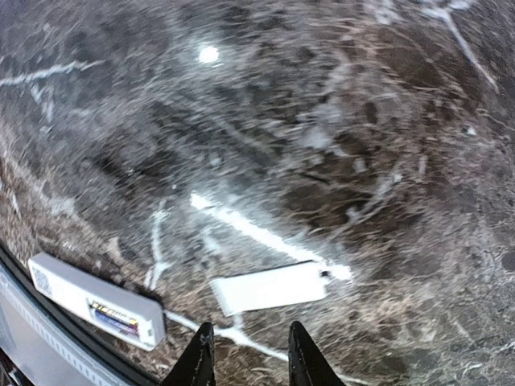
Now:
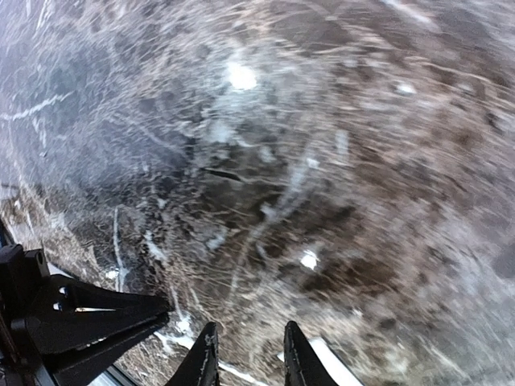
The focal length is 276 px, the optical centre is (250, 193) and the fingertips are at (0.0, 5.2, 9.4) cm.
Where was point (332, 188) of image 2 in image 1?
[408, 199]
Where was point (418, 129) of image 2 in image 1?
[474, 162]
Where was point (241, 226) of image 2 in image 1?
[323, 225]
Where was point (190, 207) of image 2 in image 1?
[269, 205]
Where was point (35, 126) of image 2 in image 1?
[34, 95]
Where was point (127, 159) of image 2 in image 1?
[188, 149]
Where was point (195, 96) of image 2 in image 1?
[292, 98]
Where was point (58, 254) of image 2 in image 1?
[58, 243]
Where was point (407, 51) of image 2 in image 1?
[478, 103]
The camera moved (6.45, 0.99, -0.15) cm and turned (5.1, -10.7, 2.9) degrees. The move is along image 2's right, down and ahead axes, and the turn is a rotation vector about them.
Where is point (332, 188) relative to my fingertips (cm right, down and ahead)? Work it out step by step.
In image 1: (408, 199)
Lens distortion: too large to triangulate
Estimated depth ≈ 10.1 cm
Right of the camera = (x − centre x) × depth / focal length = (332 − 250) × 10.1 / 276 = 3.0 cm
Down from the camera = (y − centre y) × depth / focal length = (188 − 193) × 10.1 / 276 = -0.2 cm
Offset = (right, down, depth) − fingertips = (3.0, -0.2, 10.1) − (0.0, 5.2, 9.4) = (3.0, -5.4, 0.7) cm
Between the fingers? no
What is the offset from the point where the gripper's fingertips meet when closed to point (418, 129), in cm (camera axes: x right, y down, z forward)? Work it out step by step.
In image 1: (474, 162)
Lens distortion: too large to triangulate
Estimated depth ≈ 8.3 cm
Right of the camera ≈ 5.9 cm
Down from the camera ≈ -2.2 cm
Offset = (right, down, depth) − fingertips = (5.9, -2.2, 8.3) − (0.0, 5.2, 9.4) = (5.9, -7.4, -1.1) cm
Between the fingers? no
